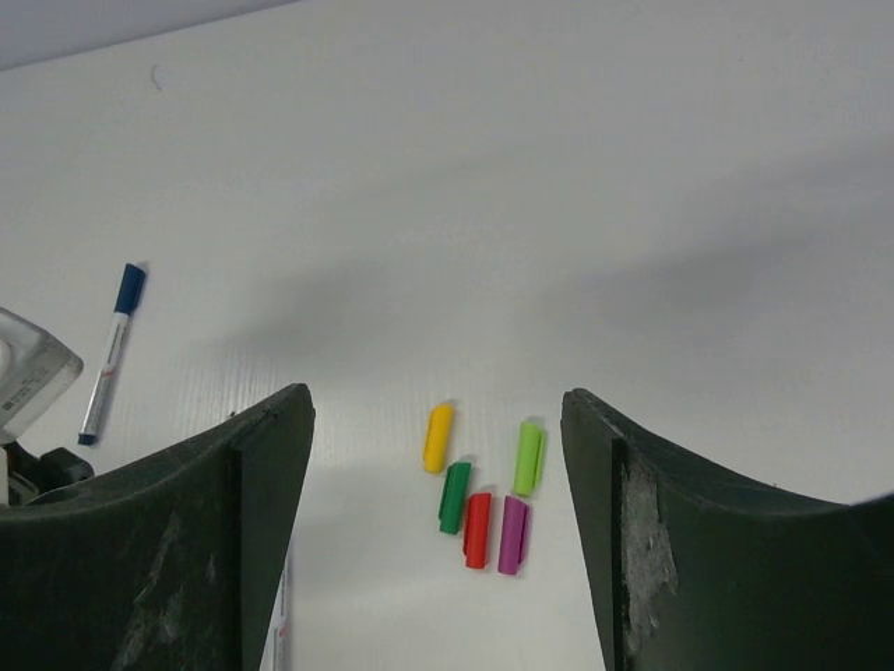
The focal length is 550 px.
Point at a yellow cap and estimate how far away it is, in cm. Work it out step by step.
Location: (442, 415)
Edge pixels: (432, 471), (443, 403)
Apparent span = sqrt((443 - 432)^2 + (471 - 403)^2) = 69 px
Physical span: about 4.1 cm
Distance = focal length * physical span / apparent span = 550 * 4.1 / 69 = 32.7 cm
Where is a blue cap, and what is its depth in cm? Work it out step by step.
Location: (134, 276)
Edge pixels: (124, 314), (136, 267)
Apparent span = sqrt((136 - 124)^2 + (314 - 267)^2) = 49 px
Physical span: about 3.8 cm
Distance = focal length * physical span / apparent span = 550 * 3.8 / 49 = 42.7 cm
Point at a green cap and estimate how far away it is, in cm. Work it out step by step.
Location: (461, 471)
Edge pixels: (447, 533), (460, 462)
Apparent span = sqrt((460 - 447)^2 + (533 - 462)^2) = 72 px
Physical span: about 4.1 cm
Distance = focal length * physical span / apparent span = 550 * 4.1 / 72 = 31.3 cm
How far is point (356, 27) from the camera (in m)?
0.487
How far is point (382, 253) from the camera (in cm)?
39.9
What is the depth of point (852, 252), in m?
0.337
